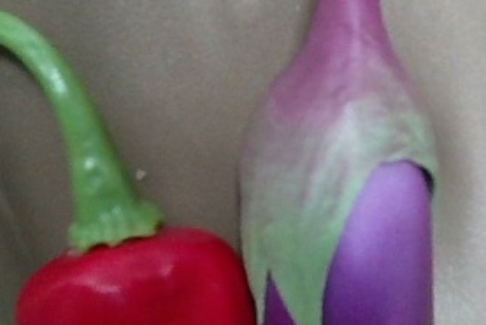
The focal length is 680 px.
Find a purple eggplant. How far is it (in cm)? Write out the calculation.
Pixel: (337, 160)
Edges: (243, 236), (430, 236)
Apparent size = 430 - 243 = 187 px
Actual size ≈ 3.3 cm
Depth = focal length × actual size / apparent size = 680 × 3.3 / 187 = 12.0 cm
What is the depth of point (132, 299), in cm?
11.6
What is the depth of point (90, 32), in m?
0.132
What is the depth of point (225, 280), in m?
0.125
